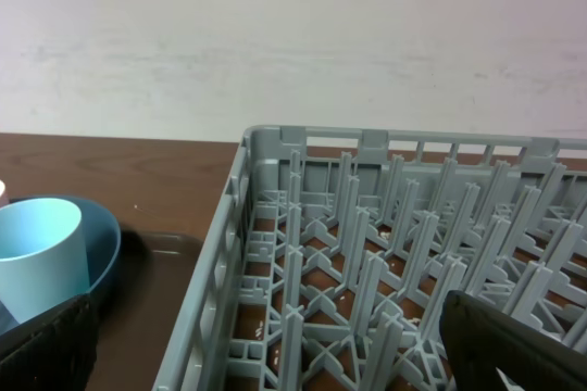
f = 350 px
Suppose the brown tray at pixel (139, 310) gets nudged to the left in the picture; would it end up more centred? No.
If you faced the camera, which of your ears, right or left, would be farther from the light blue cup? Left.
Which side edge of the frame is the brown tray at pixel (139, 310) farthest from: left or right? Right.
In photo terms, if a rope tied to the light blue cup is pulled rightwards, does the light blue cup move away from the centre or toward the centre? Toward the centre.
